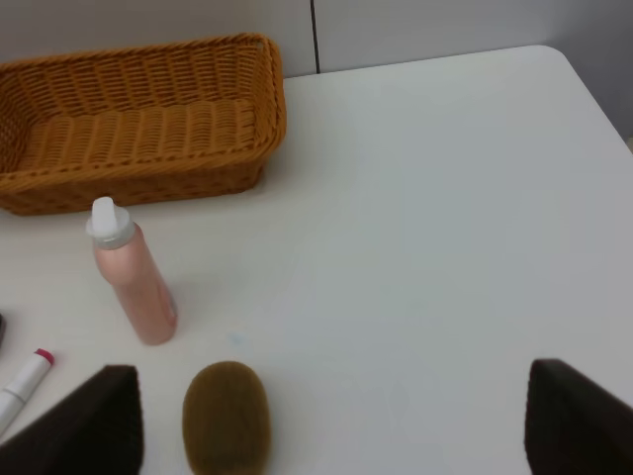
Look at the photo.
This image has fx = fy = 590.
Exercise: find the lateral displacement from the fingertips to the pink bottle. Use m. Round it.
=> left: 0.12 m
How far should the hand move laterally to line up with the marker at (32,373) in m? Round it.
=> left: 0.20 m
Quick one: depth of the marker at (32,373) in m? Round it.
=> 0.43 m
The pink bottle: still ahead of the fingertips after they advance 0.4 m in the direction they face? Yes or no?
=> no
